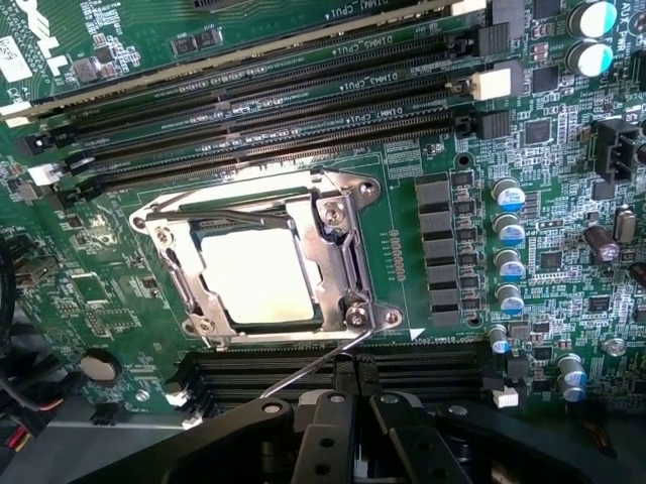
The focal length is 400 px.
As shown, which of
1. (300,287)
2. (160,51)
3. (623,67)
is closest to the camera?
(623,67)

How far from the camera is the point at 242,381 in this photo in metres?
0.196

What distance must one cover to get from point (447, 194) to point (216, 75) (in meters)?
0.083

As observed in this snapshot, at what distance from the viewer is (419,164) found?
0.130m

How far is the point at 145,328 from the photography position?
0.196m

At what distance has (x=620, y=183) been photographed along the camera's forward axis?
112 millimetres

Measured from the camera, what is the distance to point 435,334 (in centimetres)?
16.4

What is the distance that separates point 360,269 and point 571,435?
0.393ft

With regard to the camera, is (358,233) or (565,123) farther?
(358,233)

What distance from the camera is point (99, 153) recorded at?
5.77 inches

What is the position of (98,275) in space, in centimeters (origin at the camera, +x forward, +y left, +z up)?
(18.4, 10.5, -1.4)

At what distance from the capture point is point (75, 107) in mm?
141

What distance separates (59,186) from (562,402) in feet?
0.756

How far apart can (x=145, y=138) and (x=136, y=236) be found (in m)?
0.046

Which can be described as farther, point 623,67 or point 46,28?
point 46,28

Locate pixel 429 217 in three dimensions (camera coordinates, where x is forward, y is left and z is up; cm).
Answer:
(13.1, -3.5, 1.0)

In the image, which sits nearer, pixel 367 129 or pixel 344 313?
pixel 367 129

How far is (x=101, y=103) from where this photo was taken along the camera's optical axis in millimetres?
138

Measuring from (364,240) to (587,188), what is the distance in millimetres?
74

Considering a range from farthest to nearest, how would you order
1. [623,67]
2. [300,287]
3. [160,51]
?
[300,287] > [160,51] > [623,67]

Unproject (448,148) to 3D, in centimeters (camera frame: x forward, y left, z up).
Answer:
(12.6, -4.0, 3.1)

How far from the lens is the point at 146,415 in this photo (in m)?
0.232

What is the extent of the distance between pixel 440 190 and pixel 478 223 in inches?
0.87
